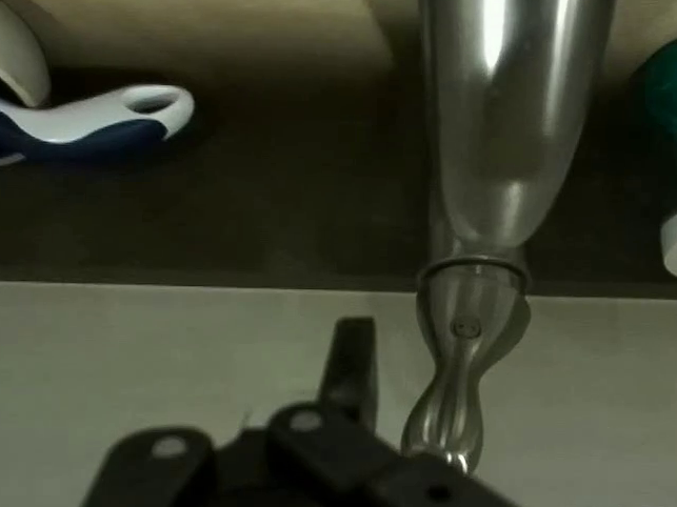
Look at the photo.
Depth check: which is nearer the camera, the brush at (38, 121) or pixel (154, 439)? pixel (154, 439)
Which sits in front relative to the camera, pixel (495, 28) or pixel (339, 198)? pixel (495, 28)
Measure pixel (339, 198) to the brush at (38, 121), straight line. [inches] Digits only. 6.3
